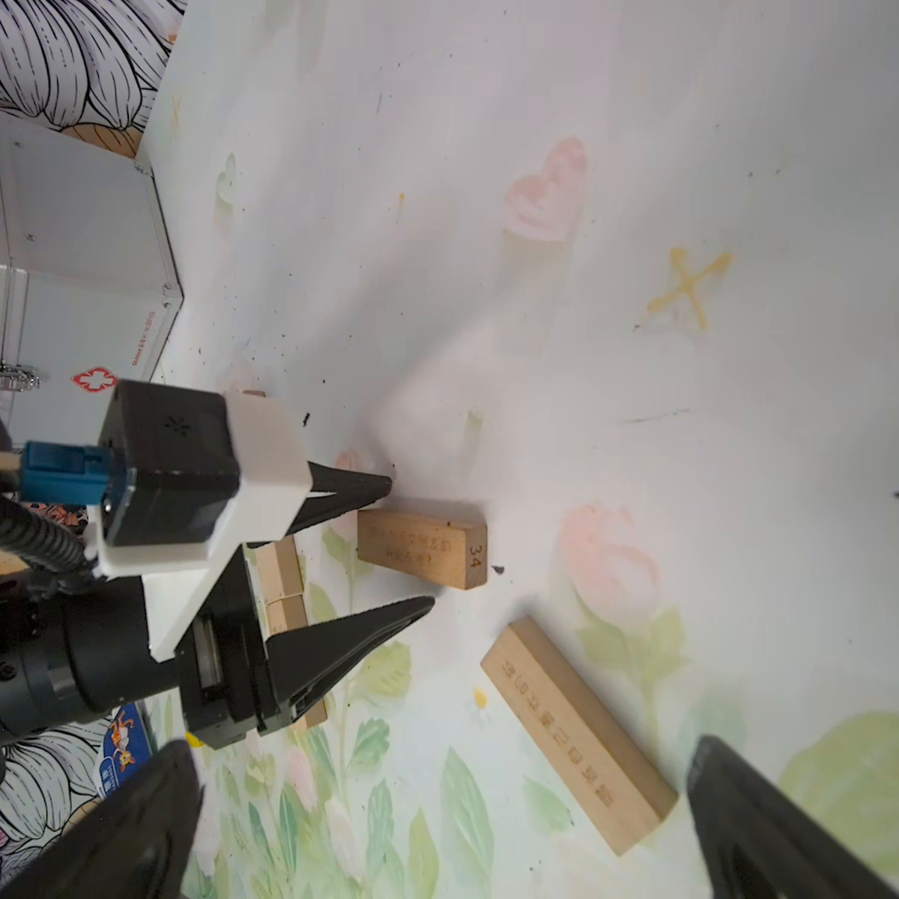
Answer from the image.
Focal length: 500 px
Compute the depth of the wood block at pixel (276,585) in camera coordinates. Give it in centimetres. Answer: about 33 centimetres
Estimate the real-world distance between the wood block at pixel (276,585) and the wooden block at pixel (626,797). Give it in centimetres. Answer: about 23 centimetres
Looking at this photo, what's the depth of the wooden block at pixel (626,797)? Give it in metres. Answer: about 0.17 metres
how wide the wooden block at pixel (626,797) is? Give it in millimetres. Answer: about 28 millimetres
